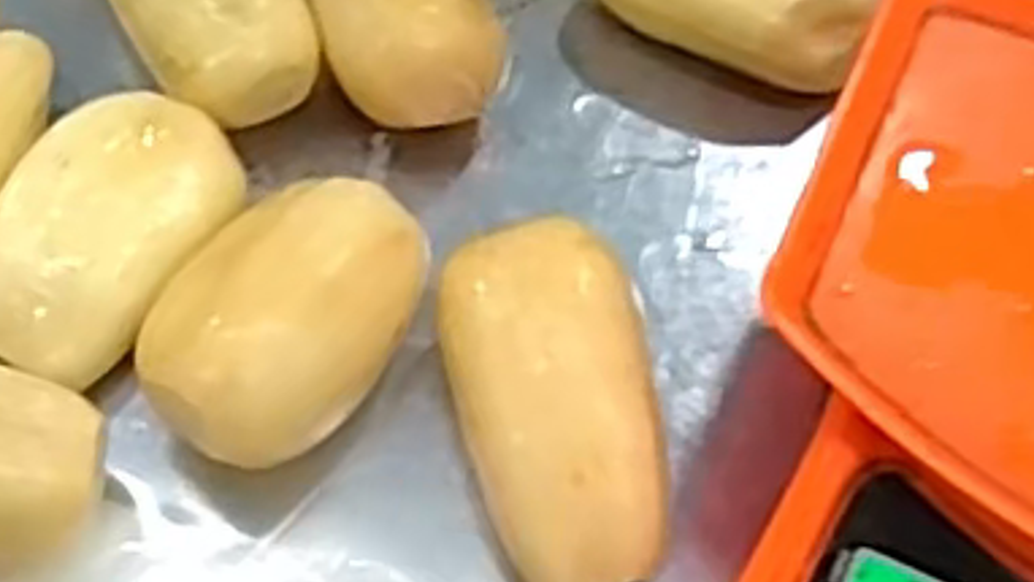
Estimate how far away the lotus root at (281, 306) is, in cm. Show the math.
Endpoints: (173, 433), (402, 204)
Real span ≈ 13.0 cm
Span in pixels = sqrt((402 - 173)^2 + (433 - 204)^2) = 324 px
Focal length ≈ 1530 px
Distance from the camera = focal length * real span / span in pixels = 1530 * 13.0 / 324 = 61.4 cm
